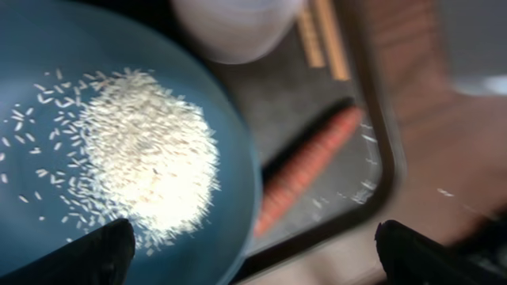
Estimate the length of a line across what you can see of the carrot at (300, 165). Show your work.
Real span: about 2.2 cm
Opposite edges: (291, 157), (314, 178)
Apparent span = sqrt((314 - 291)^2 + (178 - 157)^2) = 31 px
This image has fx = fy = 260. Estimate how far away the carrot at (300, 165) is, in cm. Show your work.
Distance from the camera = focal length * real span / apparent span = 260 * 2.2 / 31 = 18.5 cm
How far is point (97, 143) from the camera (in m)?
0.173
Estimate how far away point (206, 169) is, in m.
0.187
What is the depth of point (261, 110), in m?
0.189
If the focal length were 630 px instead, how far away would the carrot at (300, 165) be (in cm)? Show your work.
Distance from the camera = focal length * real span / apparent span = 630 * 2.2 / 31 = 44.7 cm
